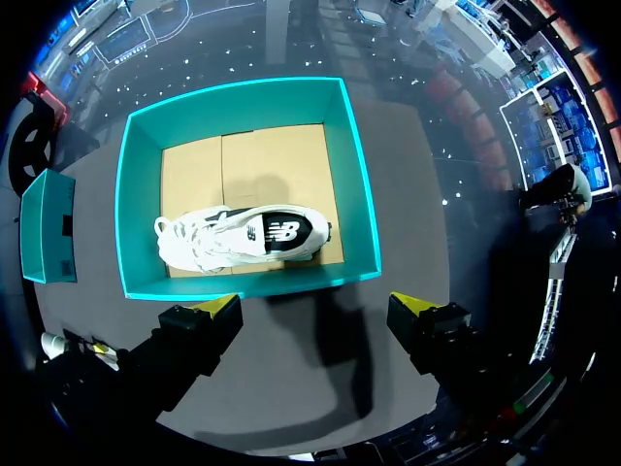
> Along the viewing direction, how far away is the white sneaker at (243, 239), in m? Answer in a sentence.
The depth is 0.262 metres.
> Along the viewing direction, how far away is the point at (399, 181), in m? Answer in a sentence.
The depth is 0.427 metres.
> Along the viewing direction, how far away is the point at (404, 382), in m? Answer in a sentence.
The depth is 0.384 metres.
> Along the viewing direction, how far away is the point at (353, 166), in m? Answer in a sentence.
The depth is 0.280 metres.
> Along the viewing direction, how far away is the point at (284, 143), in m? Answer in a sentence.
The depth is 0.381 metres.
